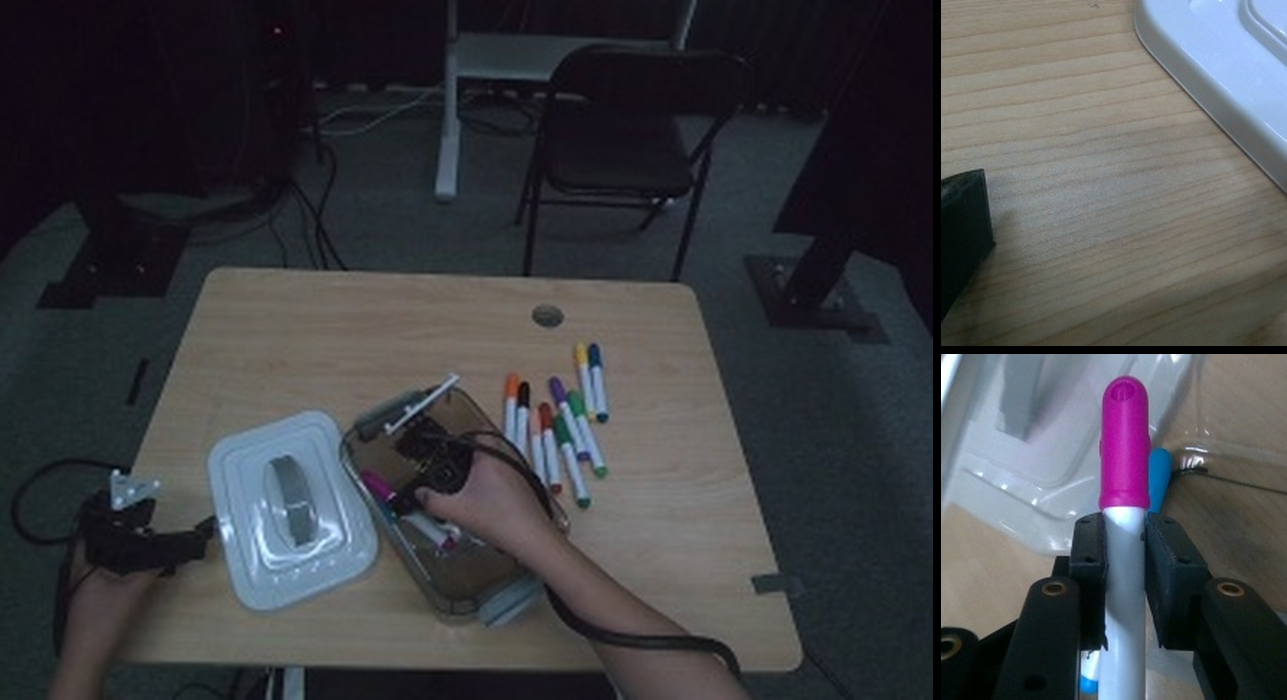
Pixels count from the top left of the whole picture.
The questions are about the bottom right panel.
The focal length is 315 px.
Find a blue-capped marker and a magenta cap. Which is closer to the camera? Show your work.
Blue-capped marker: at (1159, 477), depth ≈ 16.6 cm
Magenta cap: at (1124, 447), depth ≈ 9.6 cm
Comparison: 9.6 < 16.6
Closer to the camera: magenta cap
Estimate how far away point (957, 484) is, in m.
0.22
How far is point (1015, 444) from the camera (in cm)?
20.8
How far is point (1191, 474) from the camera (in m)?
0.18
